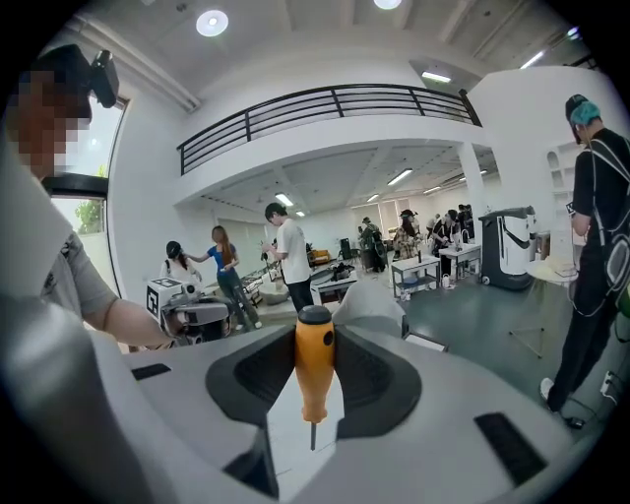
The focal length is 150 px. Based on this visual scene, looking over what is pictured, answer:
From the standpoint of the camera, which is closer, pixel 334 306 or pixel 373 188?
pixel 334 306

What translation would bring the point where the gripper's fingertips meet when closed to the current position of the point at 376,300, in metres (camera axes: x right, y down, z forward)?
(0.432, 0.275, 0.882)

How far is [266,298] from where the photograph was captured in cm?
368.8

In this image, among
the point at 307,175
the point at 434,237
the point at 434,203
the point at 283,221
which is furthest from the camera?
the point at 434,203

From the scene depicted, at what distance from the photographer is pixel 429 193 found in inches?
197.43

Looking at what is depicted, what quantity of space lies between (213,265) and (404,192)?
6576mm

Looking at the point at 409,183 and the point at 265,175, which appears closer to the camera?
the point at 265,175

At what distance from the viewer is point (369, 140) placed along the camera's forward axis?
1.71m

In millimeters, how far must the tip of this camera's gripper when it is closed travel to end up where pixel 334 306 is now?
2159

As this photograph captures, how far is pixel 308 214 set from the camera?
5544 millimetres

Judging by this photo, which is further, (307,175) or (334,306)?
(307,175)

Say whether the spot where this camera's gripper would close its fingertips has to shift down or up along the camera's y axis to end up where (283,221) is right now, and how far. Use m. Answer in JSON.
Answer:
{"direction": "up", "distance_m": 0.388}

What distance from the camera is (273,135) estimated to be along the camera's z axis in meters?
1.76

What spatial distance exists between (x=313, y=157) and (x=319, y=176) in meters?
1.40

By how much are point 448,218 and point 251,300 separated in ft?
15.45

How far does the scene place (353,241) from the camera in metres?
5.66

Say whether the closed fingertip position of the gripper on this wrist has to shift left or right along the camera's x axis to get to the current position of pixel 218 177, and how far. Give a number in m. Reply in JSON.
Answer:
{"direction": "left", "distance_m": 1.490}

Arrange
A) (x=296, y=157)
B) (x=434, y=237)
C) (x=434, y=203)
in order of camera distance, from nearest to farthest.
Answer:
(x=296, y=157), (x=434, y=237), (x=434, y=203)

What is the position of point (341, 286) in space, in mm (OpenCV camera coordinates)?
(349, 461, 2061)

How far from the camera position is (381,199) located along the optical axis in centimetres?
521.1

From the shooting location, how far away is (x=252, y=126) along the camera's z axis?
1.92 metres

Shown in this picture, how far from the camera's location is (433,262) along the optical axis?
191.5 cm

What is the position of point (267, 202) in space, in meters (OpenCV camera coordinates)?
(-1.499, -1.593, 4.322)

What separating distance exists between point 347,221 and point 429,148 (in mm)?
3574

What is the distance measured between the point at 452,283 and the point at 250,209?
5.46m

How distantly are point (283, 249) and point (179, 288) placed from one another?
1.15 meters

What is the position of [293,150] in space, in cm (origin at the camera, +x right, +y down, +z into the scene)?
(-30.6, -142.3, 179.0)
